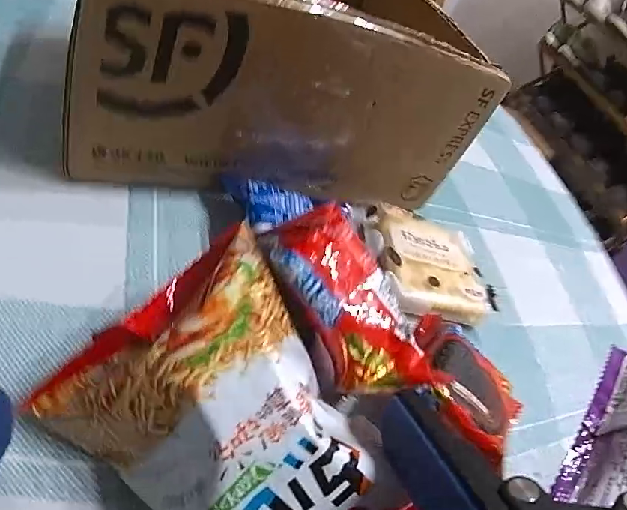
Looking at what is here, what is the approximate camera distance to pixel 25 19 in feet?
1.037

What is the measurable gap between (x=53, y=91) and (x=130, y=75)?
5.49 inches

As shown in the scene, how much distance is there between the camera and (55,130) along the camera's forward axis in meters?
0.247

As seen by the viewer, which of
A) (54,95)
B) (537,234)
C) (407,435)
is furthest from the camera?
(537,234)

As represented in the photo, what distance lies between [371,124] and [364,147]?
1.7 cm

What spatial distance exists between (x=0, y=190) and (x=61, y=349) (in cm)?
10.3

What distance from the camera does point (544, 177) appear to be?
51.2 cm

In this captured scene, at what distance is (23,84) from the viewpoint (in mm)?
262

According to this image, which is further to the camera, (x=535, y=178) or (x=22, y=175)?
(x=535, y=178)

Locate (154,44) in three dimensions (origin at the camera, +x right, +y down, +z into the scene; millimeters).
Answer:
(-63, -89, 170)

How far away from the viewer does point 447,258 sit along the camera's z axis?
28.5cm

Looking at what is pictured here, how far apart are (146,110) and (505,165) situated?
15.56 inches

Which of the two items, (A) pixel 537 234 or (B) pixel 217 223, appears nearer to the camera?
(B) pixel 217 223

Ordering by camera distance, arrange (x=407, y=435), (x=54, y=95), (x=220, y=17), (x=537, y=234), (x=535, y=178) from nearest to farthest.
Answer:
(x=407, y=435), (x=220, y=17), (x=54, y=95), (x=537, y=234), (x=535, y=178)

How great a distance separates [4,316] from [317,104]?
6.96 inches

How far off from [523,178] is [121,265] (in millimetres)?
432

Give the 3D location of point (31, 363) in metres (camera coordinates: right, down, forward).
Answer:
(-0.115, 0.046, 0.160)

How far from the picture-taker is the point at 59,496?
133 mm

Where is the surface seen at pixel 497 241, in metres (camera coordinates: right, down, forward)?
(0.152, -0.011, 0.356)

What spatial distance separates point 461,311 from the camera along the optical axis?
0.262m

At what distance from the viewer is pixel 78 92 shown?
0.576ft

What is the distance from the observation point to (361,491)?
0.358 ft
